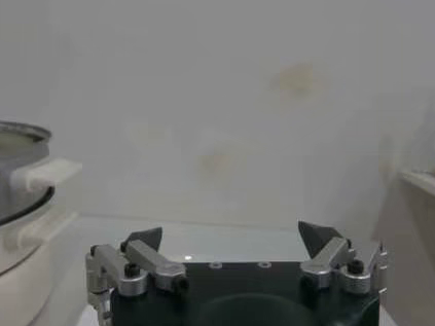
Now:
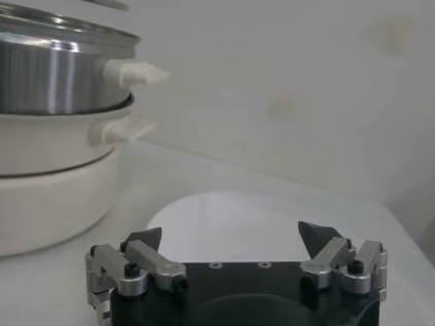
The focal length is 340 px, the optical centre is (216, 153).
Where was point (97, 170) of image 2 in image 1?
[24, 271]
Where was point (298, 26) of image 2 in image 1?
[212, 88]
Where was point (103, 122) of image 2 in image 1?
[18, 229]
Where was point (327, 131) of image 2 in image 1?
[258, 176]
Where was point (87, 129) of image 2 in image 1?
[2, 239]
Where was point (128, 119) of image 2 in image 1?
[45, 217]
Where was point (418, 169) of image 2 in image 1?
[345, 195]
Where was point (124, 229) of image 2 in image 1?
[64, 320]
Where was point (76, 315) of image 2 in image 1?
out of view
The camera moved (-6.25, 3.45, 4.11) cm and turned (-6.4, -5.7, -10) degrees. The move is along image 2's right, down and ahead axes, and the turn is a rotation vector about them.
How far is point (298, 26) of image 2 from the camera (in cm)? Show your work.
Same point in image 1: (212, 88)
Lens distortion: small
Corrected for the turn = (212, 88) rotated by (6.4, 5.7, 10) degrees = (261, 51)
Shift in x = 261 - 298 = -37 px
Pixels from centre = 261 - 216 = 45 px
Depth = (focal length * move right - pixels from centre * move ahead) / shift = (340 * (-6.25) - 45 * 4.11) / (-37) = (-2125 - 184.95) / (-37) = -2309.95 / (-37) = 62.4 cm
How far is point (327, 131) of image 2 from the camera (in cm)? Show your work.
Same point in image 1: (258, 176)
Lens distortion: small
Corrected for the turn = (258, 176) rotated by (6.4, 5.7, 10) degrees = (291, 148)
Shift in x = 291 - 327 = -36 px
Pixels from centre = 291 - 216 = 75 px
Depth = (focal length * move right - pixels from centre * move ahead) / shift = (340 * (-6.25) - 75 * 4.11) / (-36) = (-2125 - 308.25) / (-36) = -2433.25 / (-36) = 67.6 cm
